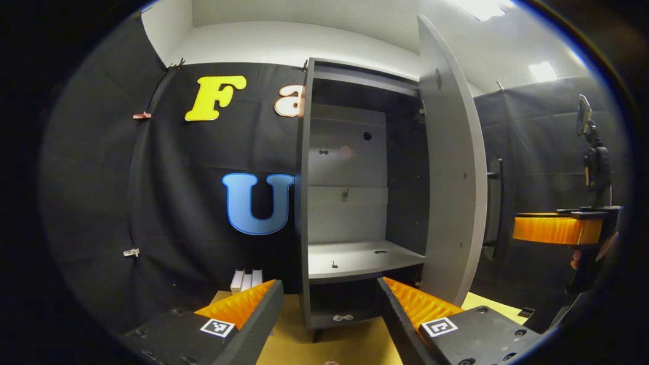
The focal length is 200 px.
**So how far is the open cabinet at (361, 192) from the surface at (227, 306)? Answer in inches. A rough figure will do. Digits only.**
28

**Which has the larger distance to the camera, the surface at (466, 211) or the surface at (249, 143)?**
surface at (249, 143)

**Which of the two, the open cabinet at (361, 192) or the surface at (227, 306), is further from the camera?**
open cabinet at (361, 192)

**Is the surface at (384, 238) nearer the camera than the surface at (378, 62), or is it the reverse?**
surface at (384, 238)

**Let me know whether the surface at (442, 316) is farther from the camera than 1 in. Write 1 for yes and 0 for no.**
1

